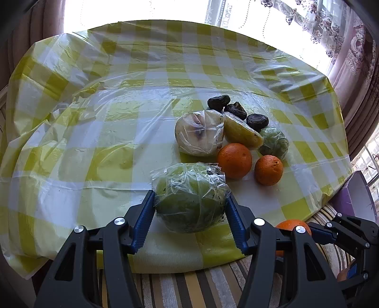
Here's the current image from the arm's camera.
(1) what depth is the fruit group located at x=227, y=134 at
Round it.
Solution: about 17 cm
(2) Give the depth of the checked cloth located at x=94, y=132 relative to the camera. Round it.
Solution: about 18 cm
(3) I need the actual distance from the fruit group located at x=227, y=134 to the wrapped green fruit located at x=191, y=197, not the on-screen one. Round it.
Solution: about 10 cm
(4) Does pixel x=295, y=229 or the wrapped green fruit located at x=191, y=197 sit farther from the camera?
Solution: the wrapped green fruit located at x=191, y=197
